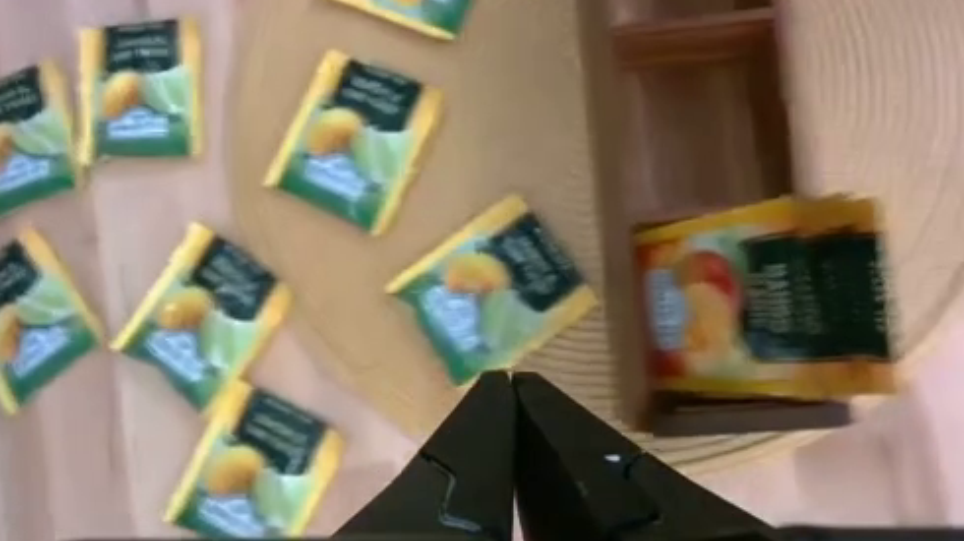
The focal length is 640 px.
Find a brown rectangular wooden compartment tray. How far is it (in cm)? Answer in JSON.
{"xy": [697, 63], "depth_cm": 28.8}
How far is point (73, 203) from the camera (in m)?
0.333
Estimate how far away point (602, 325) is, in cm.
29.2
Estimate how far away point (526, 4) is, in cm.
31.1
